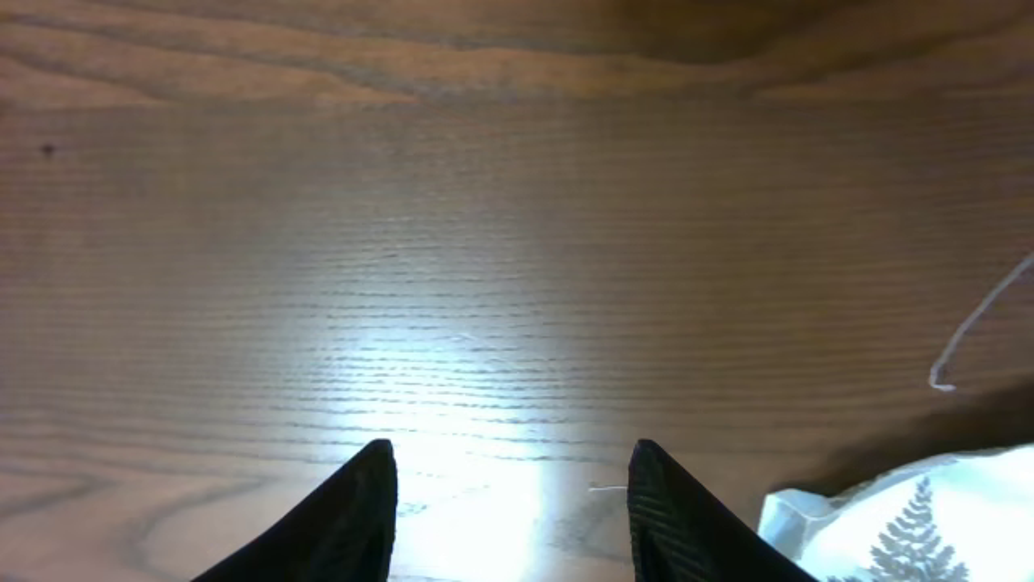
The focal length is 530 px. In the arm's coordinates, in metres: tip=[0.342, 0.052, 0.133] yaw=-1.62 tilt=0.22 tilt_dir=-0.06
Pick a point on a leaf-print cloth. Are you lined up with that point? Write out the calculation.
Leaf-print cloth: pixel (931, 524)
Spot straight below the gripper: (513, 300)
Offset right in the picture ≈ 0.193 m
Offset up in the picture ≈ -0.102 m
Picture right, in the arm's axes = (cos(yaw), sin(yaw)) = (cos(-1.62), sin(-1.62)) = (-0.049, -0.999)
Picture up, in the arm's axes = (-sin(yaw), cos(yaw)) = (0.999, -0.049)
Move = offset right · picture right + offset up · picture up = 0.193 · (-0.049, -0.999) + (-0.102) · (0.999, -0.049) = (-0.111, -0.188) m
Target = tip + move = (0.342, 0.052) + (-0.111, -0.188) = (0.231, -0.136) m
Length of the move = √((-0.111)² + (-0.188)²) = 0.218 m
Lined up (within 0.02 m)? 0.218 ≥ 0.02, so no
